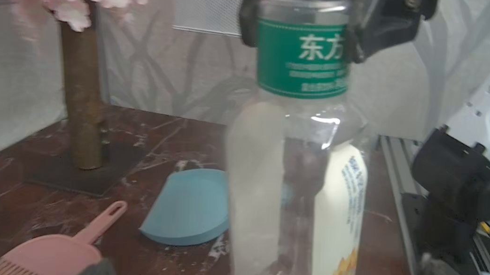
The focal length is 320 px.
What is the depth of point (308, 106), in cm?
12.4
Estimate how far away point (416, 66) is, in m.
0.67
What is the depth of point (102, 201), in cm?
48.1
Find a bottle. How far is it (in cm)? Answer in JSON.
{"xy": [299, 141], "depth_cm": 12.4}
